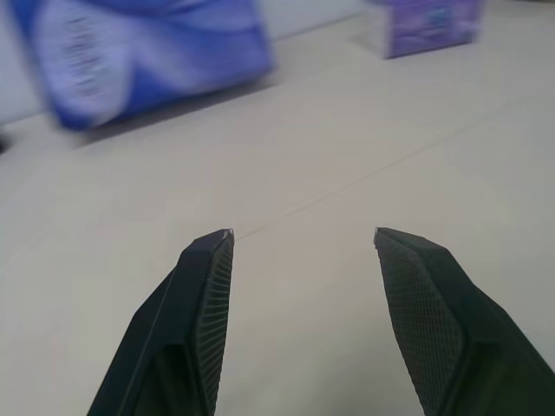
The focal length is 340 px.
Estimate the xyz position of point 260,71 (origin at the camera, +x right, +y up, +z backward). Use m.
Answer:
(-0.020, 0.160, -0.392)

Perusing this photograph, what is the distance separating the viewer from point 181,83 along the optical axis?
0.360m

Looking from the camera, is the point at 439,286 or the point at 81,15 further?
the point at 81,15

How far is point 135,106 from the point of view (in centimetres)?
35.2

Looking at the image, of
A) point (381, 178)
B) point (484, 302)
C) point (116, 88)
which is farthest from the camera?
point (116, 88)

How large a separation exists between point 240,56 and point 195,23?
0.185 feet

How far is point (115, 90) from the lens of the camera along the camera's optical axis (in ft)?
1.108

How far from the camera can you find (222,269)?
3.19 inches

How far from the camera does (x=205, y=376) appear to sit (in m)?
0.066

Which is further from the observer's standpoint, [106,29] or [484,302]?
[106,29]

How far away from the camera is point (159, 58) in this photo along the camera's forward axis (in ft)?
1.127

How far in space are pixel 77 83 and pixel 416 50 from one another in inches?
15.60

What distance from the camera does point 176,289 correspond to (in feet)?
0.224

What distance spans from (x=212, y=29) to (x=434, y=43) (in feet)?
0.928

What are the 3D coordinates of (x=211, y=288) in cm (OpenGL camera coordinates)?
(-1.4, -1.6, -7.1)

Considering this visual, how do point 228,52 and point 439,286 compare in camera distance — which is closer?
point 439,286

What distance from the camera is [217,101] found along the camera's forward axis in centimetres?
38.9

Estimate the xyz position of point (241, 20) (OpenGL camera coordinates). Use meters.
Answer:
(-0.039, 0.205, -0.365)

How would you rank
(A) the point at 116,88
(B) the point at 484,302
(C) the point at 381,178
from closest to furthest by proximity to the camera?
(B) the point at 484,302
(C) the point at 381,178
(A) the point at 116,88

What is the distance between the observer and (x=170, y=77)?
354mm

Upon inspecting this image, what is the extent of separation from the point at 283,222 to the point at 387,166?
0.313ft

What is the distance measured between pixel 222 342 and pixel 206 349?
0.011 m

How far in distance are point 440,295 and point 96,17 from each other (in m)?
0.373
